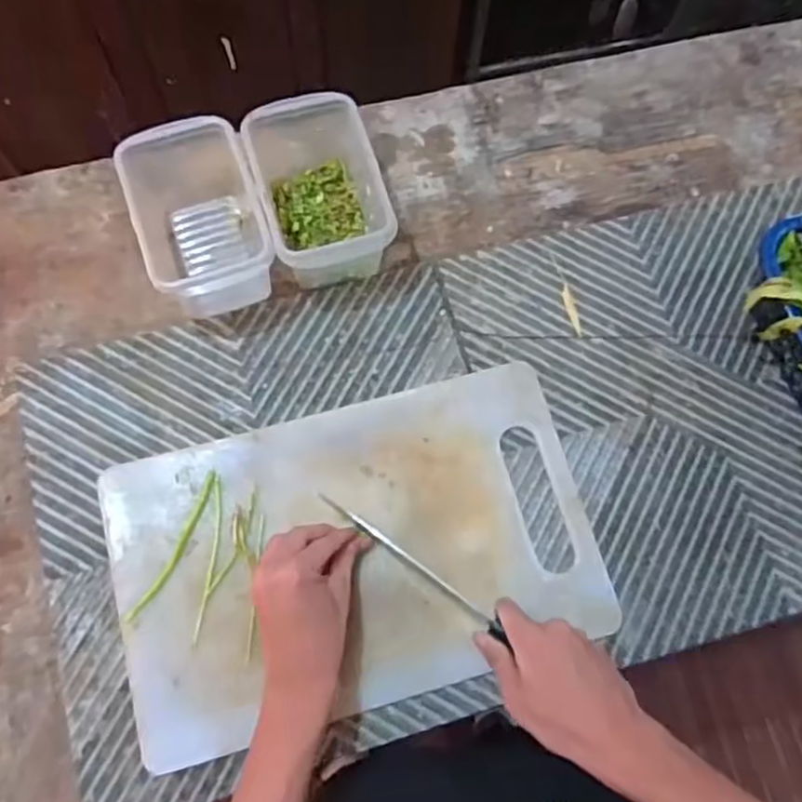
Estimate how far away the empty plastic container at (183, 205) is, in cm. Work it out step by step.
Edge pixels: (166, 123), (226, 313)
Real size ~ 18.1 cm
Apparent size = sqrt((226 - 166)**2 + (313 - 123)**2) = 199 px
Focal length ~ 720 px
Depth = focal length * real size / apparent size = 720 * 18.1 / 199 = 65.5 cm
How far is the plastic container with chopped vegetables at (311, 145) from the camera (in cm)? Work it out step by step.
Edge pixels: (295, 97), (349, 278)
Real size ~ 17.4 cm
Apparent size = sqrt((349 - 295)**2 + (278 - 97)**2) = 189 px
Depth = focal length * real size / apparent size = 720 * 17.4 / 189 = 66.3 cm
